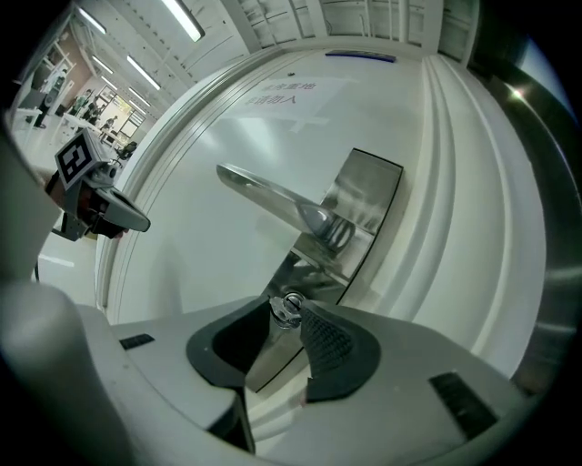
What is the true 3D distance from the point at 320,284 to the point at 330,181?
around 4.8 inches
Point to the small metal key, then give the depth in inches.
284,313, 5.2 inches
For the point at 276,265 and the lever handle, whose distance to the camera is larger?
the point at 276,265
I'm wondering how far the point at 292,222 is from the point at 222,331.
around 3.0 inches
